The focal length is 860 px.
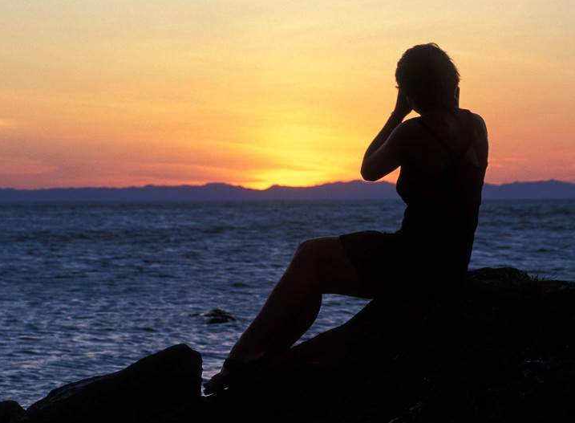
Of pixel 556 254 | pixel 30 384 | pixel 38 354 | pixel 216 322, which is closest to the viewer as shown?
pixel 30 384

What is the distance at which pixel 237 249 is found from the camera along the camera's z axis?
5878 centimetres

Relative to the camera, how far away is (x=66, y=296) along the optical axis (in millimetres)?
28910

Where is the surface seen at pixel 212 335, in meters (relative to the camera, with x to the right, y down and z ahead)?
(-1.71, 2.82, 19.46)

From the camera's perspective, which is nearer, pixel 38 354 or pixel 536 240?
pixel 38 354

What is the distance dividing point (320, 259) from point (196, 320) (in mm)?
15767

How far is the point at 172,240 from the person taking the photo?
73.4 metres

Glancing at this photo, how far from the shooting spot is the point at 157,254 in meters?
53.6

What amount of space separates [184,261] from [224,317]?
25.3 m

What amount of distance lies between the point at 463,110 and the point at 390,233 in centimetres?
114

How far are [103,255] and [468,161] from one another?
46.8 meters

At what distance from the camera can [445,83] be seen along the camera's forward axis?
638 centimetres

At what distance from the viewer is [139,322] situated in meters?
22.1

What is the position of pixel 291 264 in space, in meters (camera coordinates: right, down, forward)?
(0.03, 0.42, 6.88)

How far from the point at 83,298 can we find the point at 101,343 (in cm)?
999

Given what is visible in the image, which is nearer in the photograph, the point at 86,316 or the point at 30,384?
the point at 30,384

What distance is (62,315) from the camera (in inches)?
927

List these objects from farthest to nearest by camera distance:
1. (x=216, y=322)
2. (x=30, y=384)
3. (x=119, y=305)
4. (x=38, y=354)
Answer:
(x=119, y=305), (x=216, y=322), (x=38, y=354), (x=30, y=384)

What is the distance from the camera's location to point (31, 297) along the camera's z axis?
2822cm

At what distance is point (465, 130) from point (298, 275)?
1698 mm

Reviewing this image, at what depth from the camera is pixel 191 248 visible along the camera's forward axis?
60.3 metres

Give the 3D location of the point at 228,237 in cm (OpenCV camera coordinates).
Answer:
(-529, 236, 7655)
